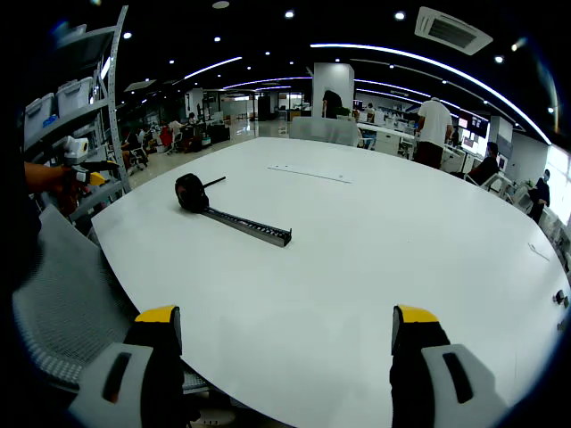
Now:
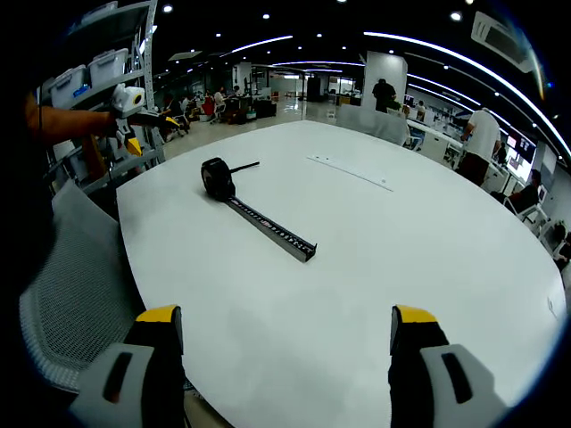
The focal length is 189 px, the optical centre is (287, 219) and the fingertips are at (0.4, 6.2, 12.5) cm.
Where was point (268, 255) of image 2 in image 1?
[250, 247]
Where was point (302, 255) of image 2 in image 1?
[279, 241]
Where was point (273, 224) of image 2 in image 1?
[249, 222]
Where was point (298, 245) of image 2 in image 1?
[275, 234]
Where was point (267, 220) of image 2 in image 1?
[243, 220]
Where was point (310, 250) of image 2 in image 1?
[286, 235]
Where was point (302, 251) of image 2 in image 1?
[279, 238]
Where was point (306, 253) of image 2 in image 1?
[284, 239]
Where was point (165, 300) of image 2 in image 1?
[162, 302]
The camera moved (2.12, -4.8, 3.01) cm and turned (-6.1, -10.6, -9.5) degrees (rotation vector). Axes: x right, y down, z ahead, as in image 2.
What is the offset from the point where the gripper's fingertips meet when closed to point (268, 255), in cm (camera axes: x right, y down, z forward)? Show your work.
Same point in image 1: (250, 247)
Lens distortion: small
Without the rotation = (250, 247) rotated by (6.1, 10.6, 9.5) degrees = (283, 223)
Disparity in y = 223 - 255 = -32 px
Pixels from centre = 223 - 219 = 4 px
Depth = (focal length × move down - pixels from centre × move ahead) / disparity = (189 × (-4.8) - 4 × 3.01) / (-32) = (-907.2 - 12.04) / (-32) = -919.24 / (-32) = 28.7 cm
Right of the camera = (x - centre x) × depth / focal length = (268 - 287) × 28.7 / 189 = -2.9 cm
Down from the camera = (y - centre y) × depth / focal length = (255 - 219) × 28.7 / 189 = 5.5 cm
Offset = (right, down, depth) - fingertips = (-2.9, 5.5, 28.7) - (0.4, 6.2, 12.5) = (-3.3, -0.7, 16.2) cm
Would the fingertips close on that exact spot? no
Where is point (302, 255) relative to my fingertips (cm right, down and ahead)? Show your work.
Same point in image 1: (279, 241)
Lens distortion: small
Without the rotation = (279, 241) rotated by (6.1, 10.6, 9.5) degrees = (312, 222)
Disparity in y = 222 - 255 = -33 px
Pixels from centre = 222 - 219 = 3 px
Depth = (focal length × move down - pixels from centre × move ahead) / disparity = (189 × (-4.8) - 3 × 3.01) / (-33) = (-907.2 - 9.03) / (-33) = -916.23 / (-33) = 27.8 cm
Right of the camera = (x - centre x) × depth / focal length = (302 - 287) × 27.8 / 189 = 2.2 cm
Down from the camera = (y - centre y) × depth / focal length = (255 - 219) × 27.8 / 189 = 5.3 cm
Offset = (right, down, depth) - fingertips = (2.2, 5.3, 27.8) - (0.4, 6.2, 12.5) = (1.8, -0.9, 15.3) cm
Would the fingertips close on that exact spot? no
